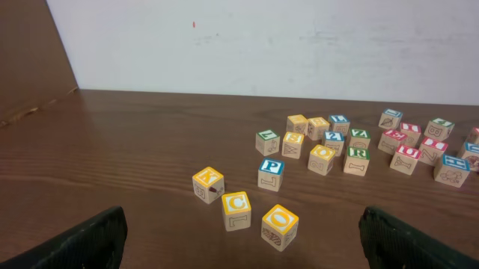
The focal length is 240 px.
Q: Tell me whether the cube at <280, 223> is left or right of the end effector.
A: right
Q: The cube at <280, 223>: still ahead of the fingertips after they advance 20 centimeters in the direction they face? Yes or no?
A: no
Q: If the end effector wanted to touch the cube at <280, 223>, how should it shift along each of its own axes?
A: right 4.1 centimeters, down 12.2 centimeters, forward 11.6 centimeters
